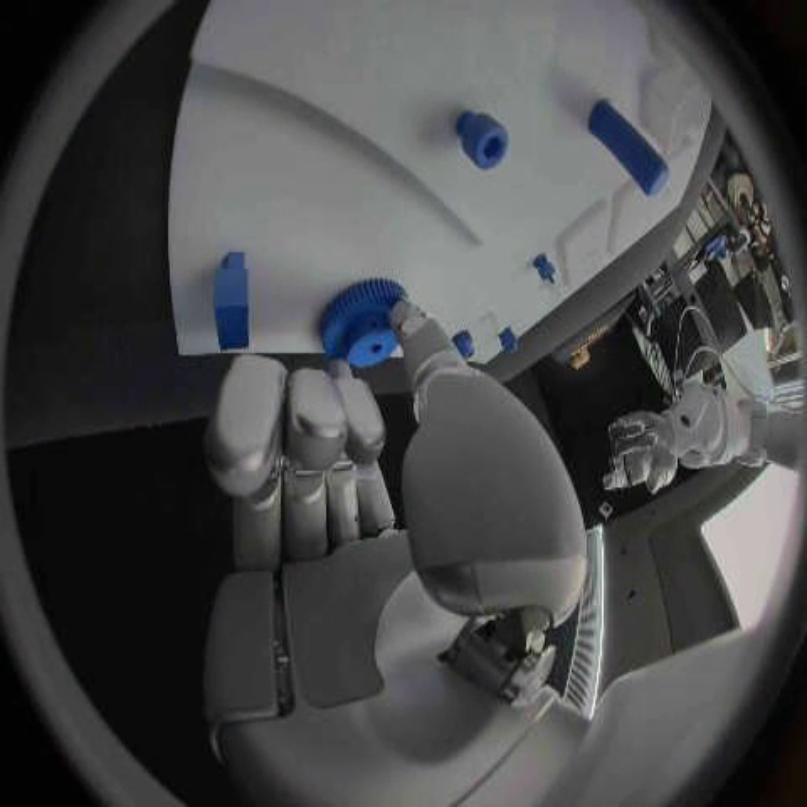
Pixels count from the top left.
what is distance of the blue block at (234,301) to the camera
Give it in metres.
roughly 0.063 m
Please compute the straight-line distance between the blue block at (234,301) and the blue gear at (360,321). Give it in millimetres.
roughly 68 mm
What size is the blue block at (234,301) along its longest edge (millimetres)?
roughly 32 mm
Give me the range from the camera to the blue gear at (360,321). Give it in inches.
roughly 4.7 in
